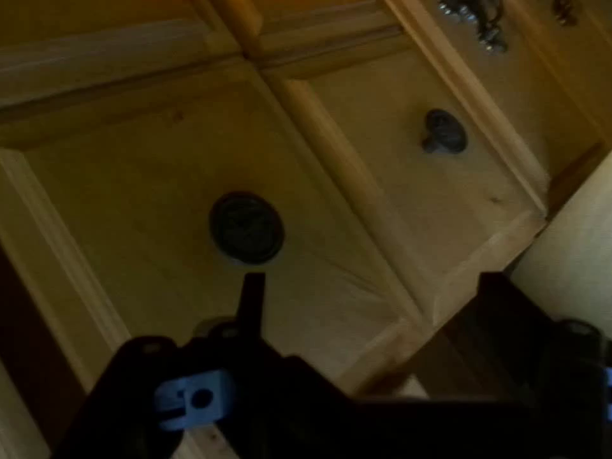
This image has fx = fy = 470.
Estimate the camera's range to the round dark knob at 245,227. Roughly is fine. Spell it out.

nineteen centimetres

Which one is more distant from the lens: the surface at 383,95 or the surface at 87,105?

the surface at 383,95

Does the surface at 424,254 appear deeper in the image than the surface at 137,30? (Y/N)

Y

What distance is the surface at 194,417 from the camera at? Roughly is fine. Spell it out.

eleven centimetres

